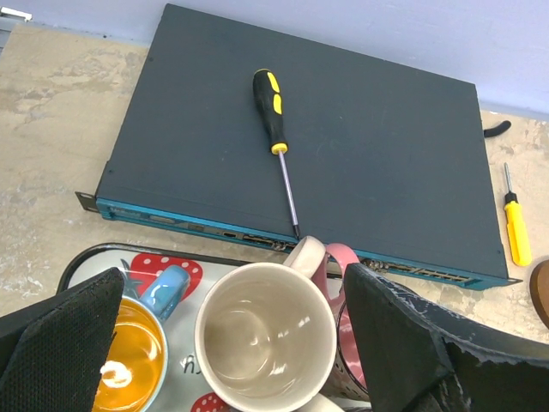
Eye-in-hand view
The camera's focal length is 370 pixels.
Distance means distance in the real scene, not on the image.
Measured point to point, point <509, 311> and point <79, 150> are 53.2 cm apart.
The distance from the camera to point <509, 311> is 44.6 cm.
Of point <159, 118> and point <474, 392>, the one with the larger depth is point <159, 118>.
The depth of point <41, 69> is 43.2 cm.
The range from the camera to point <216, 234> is 37.9 cm.
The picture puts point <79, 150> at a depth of 40.0 cm.
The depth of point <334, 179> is 41.1 cm.
